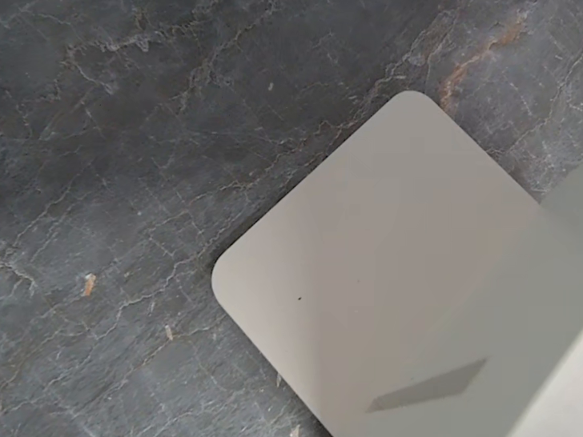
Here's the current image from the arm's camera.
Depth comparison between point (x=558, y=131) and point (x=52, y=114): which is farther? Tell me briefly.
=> Given point (x=558, y=131) and point (x=52, y=114), the farther one from the lens is point (x=558, y=131).
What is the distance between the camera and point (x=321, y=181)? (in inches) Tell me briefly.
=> The camera is separated from point (x=321, y=181) by 10.7 inches.
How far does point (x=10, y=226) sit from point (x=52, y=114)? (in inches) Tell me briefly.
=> Point (x=52, y=114) and point (x=10, y=226) are 1.9 inches apart.
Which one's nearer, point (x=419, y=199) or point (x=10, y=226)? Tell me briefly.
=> From the camera's viewpoint, the closer of point (x=419, y=199) and point (x=10, y=226) is point (x=10, y=226).
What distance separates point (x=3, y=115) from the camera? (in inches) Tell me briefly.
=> The distance from the camera to point (x=3, y=115) is 9.7 inches.
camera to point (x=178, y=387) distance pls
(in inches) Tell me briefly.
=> The camera sees point (x=178, y=387) at a depth of 9.7 inches.
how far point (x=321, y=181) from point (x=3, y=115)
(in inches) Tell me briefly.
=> The Euclidean distance from point (x=321, y=181) to point (x=3, y=115) measures 5.6 inches.
